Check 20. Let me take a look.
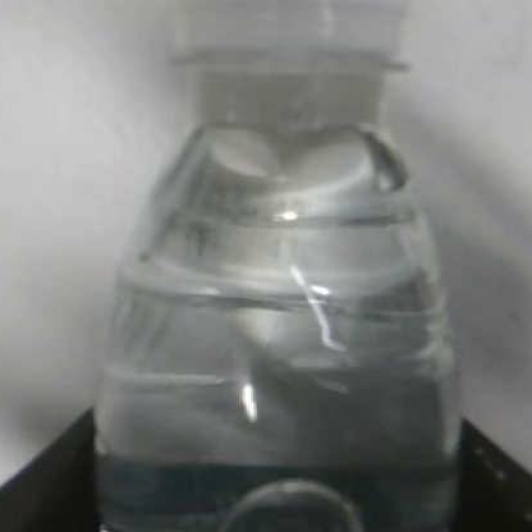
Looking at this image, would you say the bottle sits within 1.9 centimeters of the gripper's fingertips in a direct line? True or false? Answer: false
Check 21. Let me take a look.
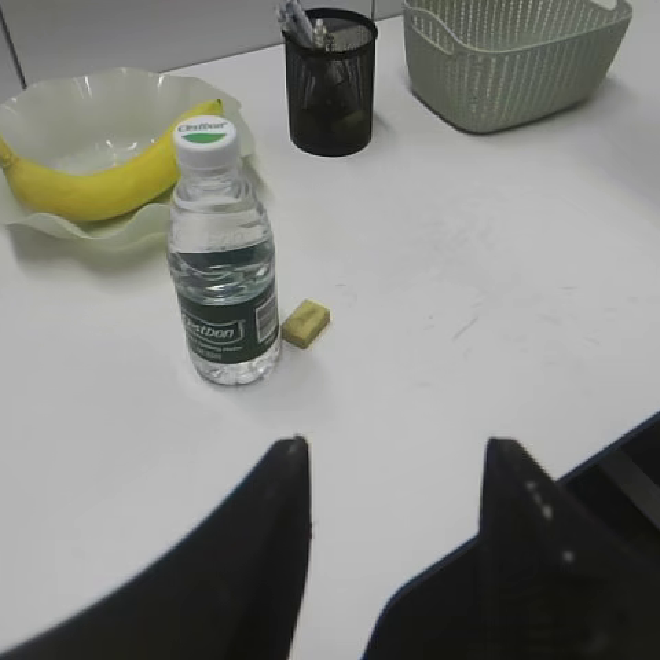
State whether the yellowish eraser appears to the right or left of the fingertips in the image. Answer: left
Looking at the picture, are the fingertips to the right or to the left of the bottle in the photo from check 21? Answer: right
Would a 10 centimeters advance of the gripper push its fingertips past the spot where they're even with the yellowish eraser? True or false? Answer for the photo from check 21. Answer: false
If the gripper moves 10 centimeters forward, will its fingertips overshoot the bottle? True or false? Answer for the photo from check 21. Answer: false
